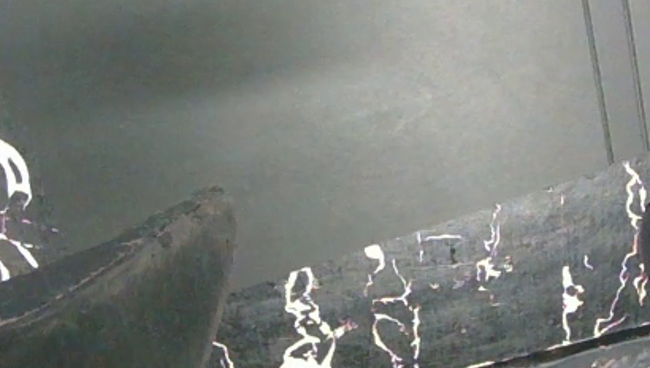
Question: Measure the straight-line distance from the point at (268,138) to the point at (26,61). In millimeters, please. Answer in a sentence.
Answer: I get 91 millimeters.

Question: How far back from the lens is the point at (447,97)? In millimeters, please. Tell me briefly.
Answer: Looks like 290 millimeters.

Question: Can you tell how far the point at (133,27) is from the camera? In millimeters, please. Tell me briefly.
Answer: 267 millimeters.

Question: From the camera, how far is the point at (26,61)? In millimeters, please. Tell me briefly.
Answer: 268 millimeters.

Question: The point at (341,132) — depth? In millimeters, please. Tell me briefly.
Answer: Looks like 290 millimeters.

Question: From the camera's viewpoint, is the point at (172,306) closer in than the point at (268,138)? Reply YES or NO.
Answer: YES

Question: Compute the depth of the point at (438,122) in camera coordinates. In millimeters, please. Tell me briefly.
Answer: Estimated at 293 millimeters.

